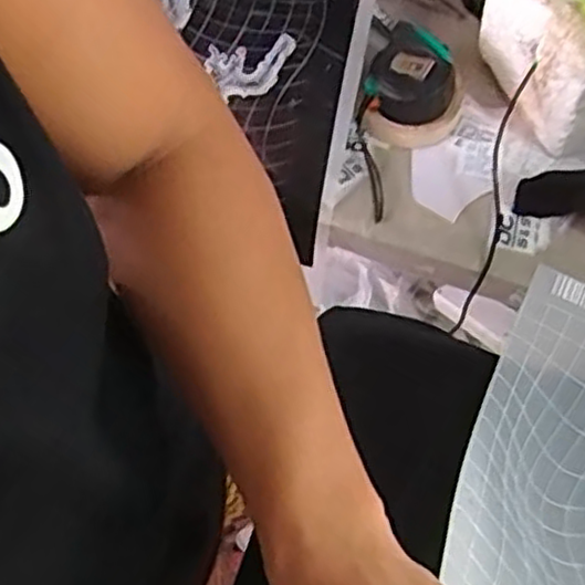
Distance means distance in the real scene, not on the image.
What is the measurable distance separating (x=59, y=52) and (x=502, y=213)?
0.446m

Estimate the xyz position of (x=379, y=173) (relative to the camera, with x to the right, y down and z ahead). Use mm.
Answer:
(76, -101, 667)

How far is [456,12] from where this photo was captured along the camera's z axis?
75.1cm

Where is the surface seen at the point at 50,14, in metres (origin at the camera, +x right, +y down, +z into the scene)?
(-0.078, -0.090, 0.266)

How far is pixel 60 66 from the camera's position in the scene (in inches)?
11.10

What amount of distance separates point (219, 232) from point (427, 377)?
0.188 meters

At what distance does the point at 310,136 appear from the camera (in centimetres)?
67.2

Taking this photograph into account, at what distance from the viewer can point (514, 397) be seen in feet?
1.433

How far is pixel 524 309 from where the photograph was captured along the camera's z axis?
46.8 cm

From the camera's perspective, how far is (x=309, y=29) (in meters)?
0.680

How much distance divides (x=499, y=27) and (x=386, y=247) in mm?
224

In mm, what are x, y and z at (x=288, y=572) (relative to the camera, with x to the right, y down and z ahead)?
(-1, 118, 322)

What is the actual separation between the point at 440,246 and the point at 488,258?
0.133 ft

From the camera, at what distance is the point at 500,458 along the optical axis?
1.366 ft

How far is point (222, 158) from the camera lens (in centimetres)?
36.0

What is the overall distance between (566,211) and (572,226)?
0.52 inches

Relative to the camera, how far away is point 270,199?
0.379 m
